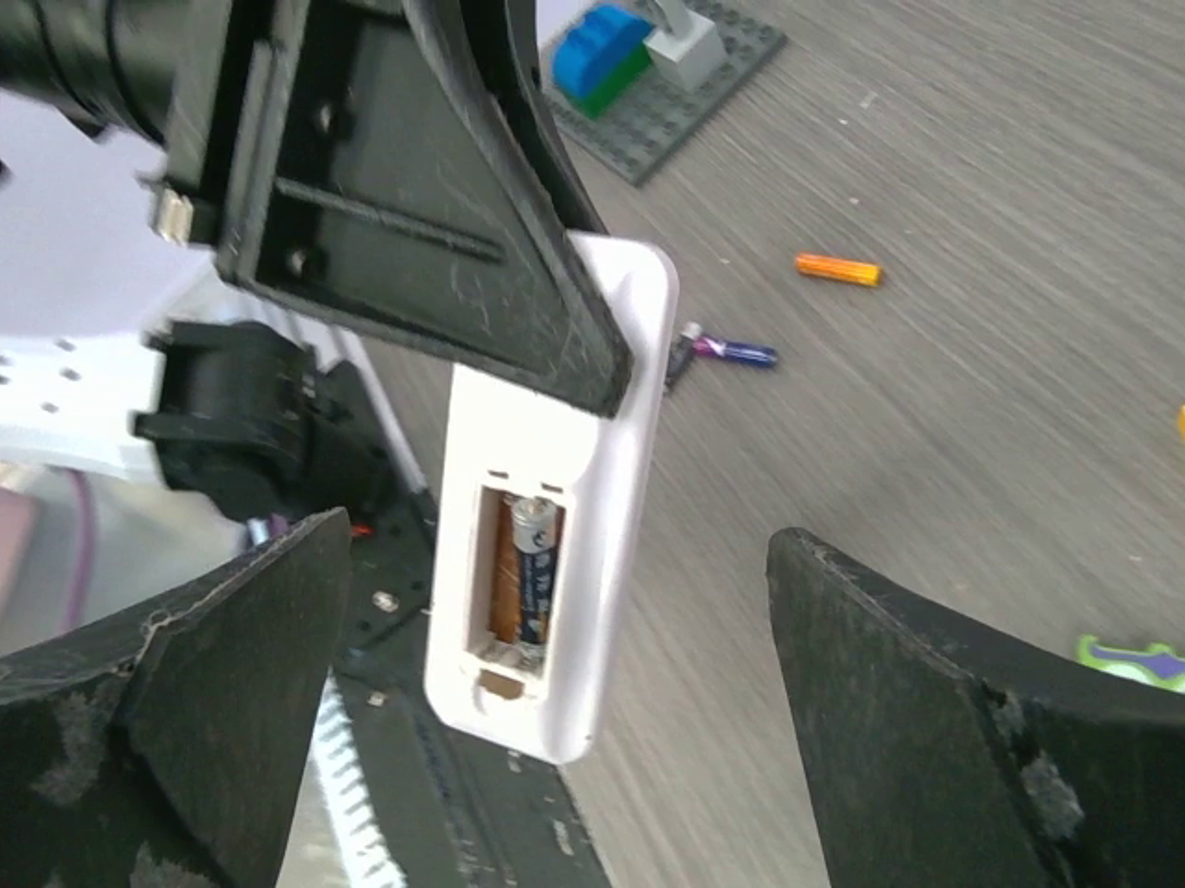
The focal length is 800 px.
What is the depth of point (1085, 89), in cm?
38.5
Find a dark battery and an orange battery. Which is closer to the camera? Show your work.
Dark battery: pixel (536, 513), depth ≈ 18.7 cm
Orange battery: pixel (819, 267), depth ≈ 40.6 cm
Depths: 18.7 < 40.6
Answer: dark battery
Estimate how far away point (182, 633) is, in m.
0.088
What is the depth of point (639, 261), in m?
0.168
